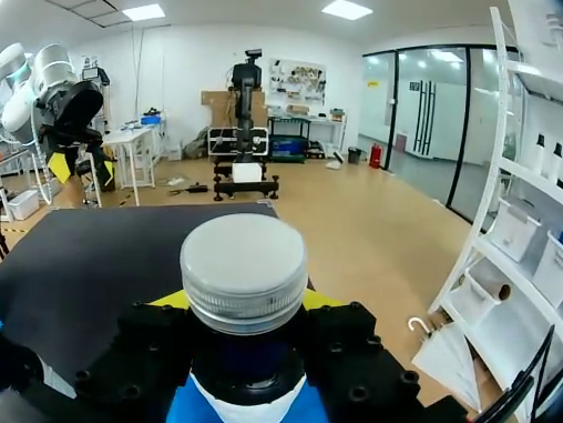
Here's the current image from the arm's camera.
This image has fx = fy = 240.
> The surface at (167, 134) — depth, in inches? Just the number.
144.7
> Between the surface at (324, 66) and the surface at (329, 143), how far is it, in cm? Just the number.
158.6
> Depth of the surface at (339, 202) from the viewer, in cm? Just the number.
259.4
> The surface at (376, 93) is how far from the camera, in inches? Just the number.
154.5
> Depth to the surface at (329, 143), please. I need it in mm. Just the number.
4476
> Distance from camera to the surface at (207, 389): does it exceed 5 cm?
Yes.
